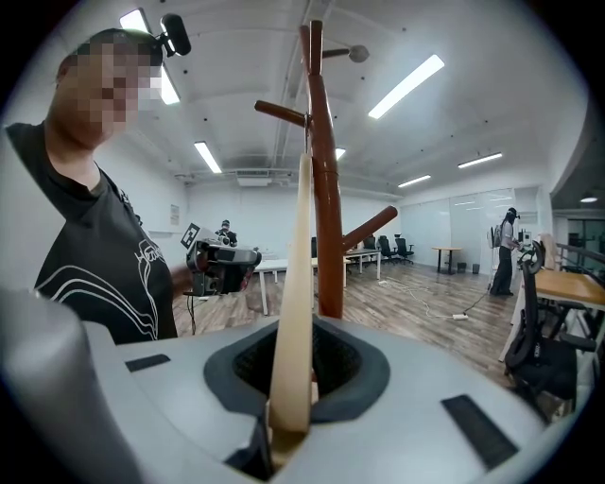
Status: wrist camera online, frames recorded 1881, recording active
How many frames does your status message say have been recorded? 1881 frames
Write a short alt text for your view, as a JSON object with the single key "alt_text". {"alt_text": "A pale wooden object in front of a reddish-brown coat stand in a white office with people in the background and at the left"}
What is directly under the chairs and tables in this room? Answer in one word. Floor
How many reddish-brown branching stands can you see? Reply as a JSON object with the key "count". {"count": 1}
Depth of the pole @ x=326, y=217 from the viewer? 0.15 meters.
